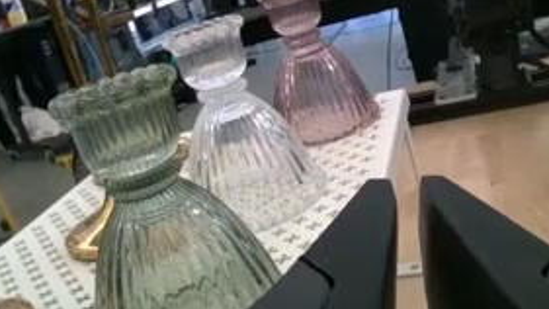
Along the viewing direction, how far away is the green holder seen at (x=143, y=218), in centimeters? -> Approximately 19.4 centimeters.
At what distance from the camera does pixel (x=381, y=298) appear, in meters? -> Roughly 0.067 meters from the viewpoint.
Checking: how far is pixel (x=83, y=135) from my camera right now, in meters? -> I'd say 0.185 meters.
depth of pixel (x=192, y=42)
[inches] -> Somewhere near 10.9 inches.
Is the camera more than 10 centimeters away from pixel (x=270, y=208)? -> Yes
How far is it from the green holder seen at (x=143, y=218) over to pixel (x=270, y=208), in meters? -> They're about 0.113 meters apart.
